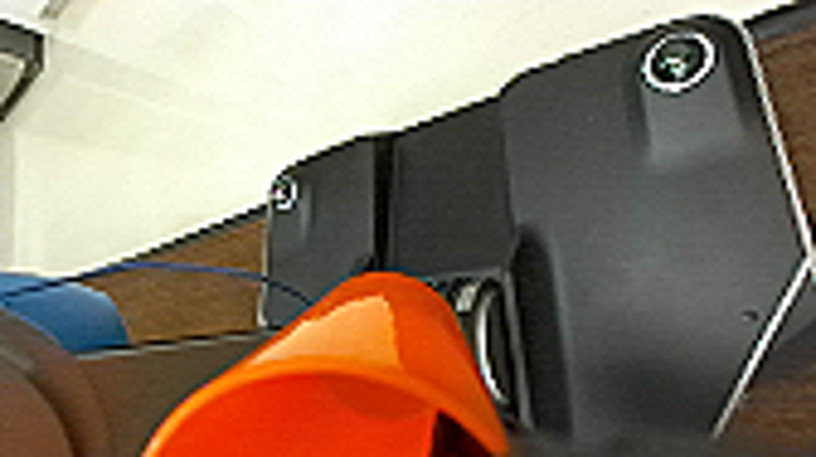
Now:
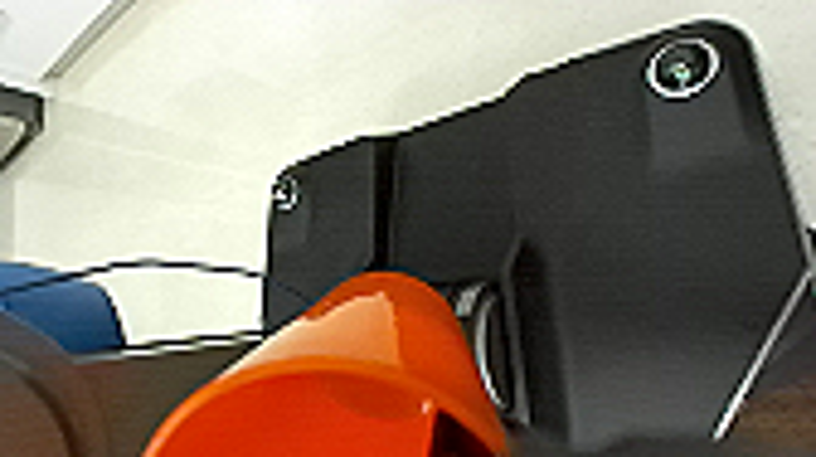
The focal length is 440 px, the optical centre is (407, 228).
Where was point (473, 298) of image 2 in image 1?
[473, 294]
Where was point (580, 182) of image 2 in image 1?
[578, 177]
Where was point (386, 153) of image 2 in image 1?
[385, 152]
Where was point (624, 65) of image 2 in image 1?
[619, 60]
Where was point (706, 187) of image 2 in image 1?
[704, 179]
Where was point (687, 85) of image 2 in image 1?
[682, 79]
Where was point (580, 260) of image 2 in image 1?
[579, 254]
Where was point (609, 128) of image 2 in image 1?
[606, 123]
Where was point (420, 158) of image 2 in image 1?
[417, 157]
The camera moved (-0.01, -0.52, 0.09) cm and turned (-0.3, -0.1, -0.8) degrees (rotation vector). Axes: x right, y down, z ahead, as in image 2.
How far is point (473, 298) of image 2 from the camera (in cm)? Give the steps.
Match in image 1: (473, 294)
Lens distortion: small
With the camera's turn undone = (473, 294) rotated by (0.3, 0.1, 0.8) degrees = (473, 293)
Parallax in y = 293 - 298 = -5 px, too small to triangulate
Depth ~ 39.4 cm
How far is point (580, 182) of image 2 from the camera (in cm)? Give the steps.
Match in image 1: (578, 177)
Lens distortion: small
With the camera's turn undone = (578, 177) rotated by (0.3, 0.1, 0.8) degrees = (580, 177)
Parallax in y = 177 - 182 = -5 px, too small to triangulate
Depth ~ 43.9 cm
